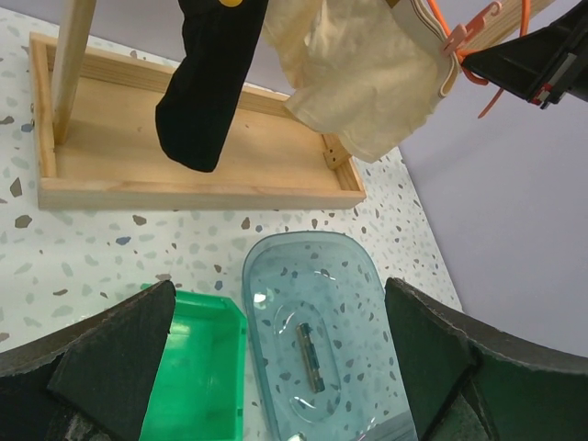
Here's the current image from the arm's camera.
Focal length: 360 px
The sideways direction that takes the gripper toward the green tray at (x=197, y=394) is left.
Best lateral move for the gripper to line up with the pink clip: right.
For the pink clip versus the green tray at (x=197, y=394) in the camera frame, the vertical direction is up.
